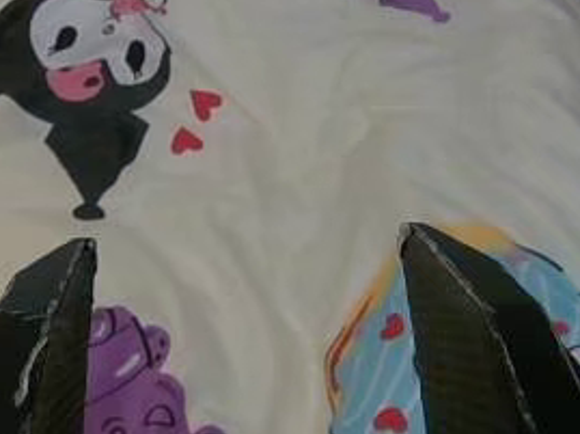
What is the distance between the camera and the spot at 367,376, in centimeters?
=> 41.9 cm
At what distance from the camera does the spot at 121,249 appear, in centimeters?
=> 48.8 cm
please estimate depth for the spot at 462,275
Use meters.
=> 0.101 m
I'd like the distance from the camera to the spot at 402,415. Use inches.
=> 15.7 in
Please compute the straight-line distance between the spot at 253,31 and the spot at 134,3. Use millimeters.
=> 90 mm
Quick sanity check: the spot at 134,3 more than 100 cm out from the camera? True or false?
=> False
